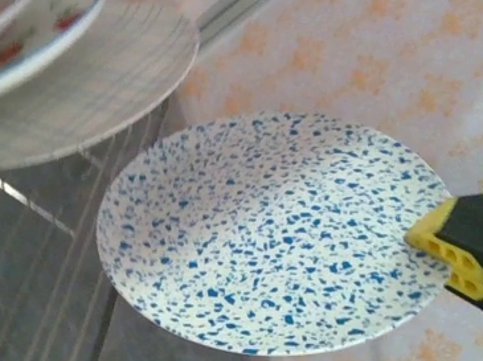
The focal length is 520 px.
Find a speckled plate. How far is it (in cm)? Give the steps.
Position in the image: (250, 233)
Edge pixels: (97, 234), (404, 234)
Span in the image = 404 - 97 = 307 px
Real span: about 21.3 cm
Depth = focal length * real span / span in the image = 520 * 21.3 / 307 = 36.1 cm
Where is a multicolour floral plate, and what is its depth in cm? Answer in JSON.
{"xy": [65, 8], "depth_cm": 45.2}
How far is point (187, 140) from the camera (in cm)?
45.3
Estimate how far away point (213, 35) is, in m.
0.805
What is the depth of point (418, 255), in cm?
33.5
